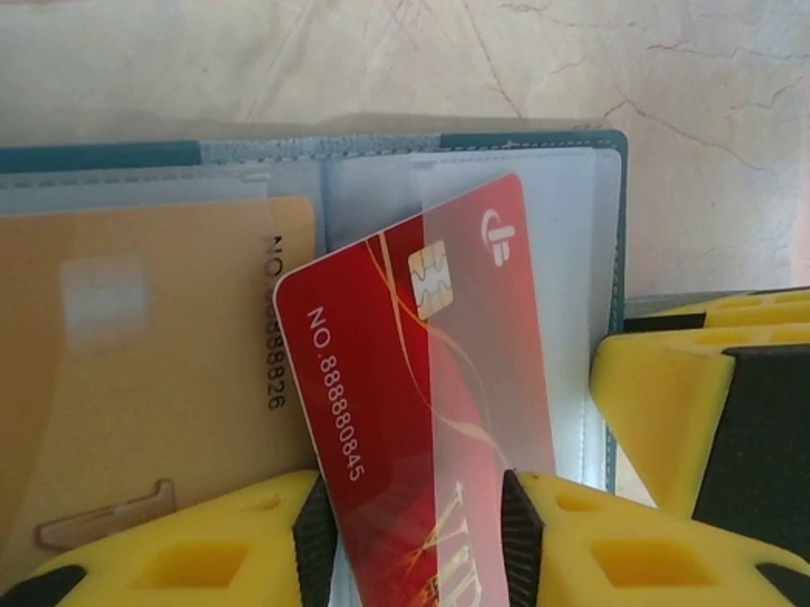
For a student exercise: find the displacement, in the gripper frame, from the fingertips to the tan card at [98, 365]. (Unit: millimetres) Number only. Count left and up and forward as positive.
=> (40, 30, -6)
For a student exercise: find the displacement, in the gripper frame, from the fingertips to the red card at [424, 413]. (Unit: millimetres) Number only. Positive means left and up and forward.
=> (-1, 10, 10)
